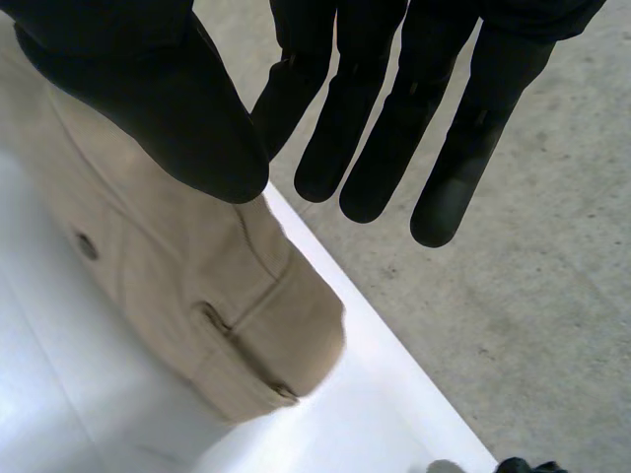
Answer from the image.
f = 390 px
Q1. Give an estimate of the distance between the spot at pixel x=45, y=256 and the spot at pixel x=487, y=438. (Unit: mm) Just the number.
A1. 715

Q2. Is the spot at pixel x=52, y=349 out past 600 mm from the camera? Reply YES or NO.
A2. NO.

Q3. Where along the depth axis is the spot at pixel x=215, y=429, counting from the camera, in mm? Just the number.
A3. 334

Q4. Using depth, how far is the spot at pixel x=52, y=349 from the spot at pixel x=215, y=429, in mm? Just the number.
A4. 146

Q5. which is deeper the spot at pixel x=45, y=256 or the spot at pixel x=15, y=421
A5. spot at pixel x=45, y=256

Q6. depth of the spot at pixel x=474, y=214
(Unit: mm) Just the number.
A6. 654

